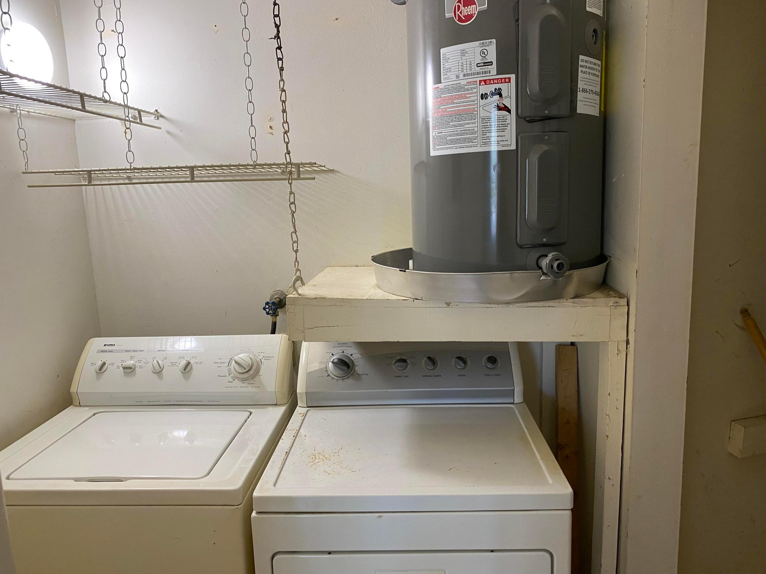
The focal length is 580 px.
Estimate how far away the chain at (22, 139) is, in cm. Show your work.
Edges: (18, 108), (27, 171)
True span ≈ 18.2 cm
Span in the image = sqrt((27 - 18)^2 + (171 - 108)^2) = 64 px
Distance from the camera = focal length * true span / span in the image = 580 * 18.2 / 64 = 164.9 cm
